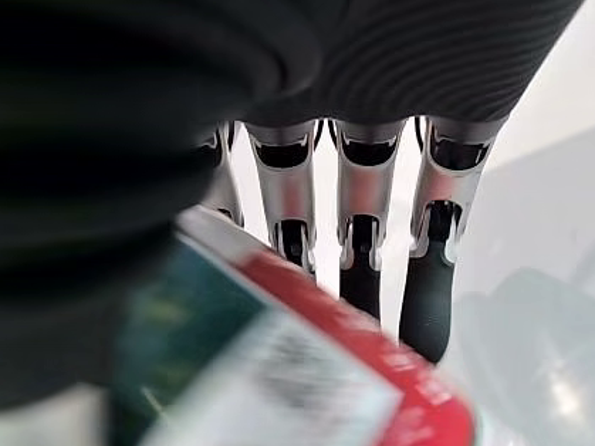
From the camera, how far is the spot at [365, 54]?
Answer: 2.5 inches
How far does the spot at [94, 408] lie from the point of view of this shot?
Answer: 2.7 inches
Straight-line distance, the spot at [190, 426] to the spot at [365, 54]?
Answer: 2.5 inches
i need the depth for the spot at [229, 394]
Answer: 2.8 inches
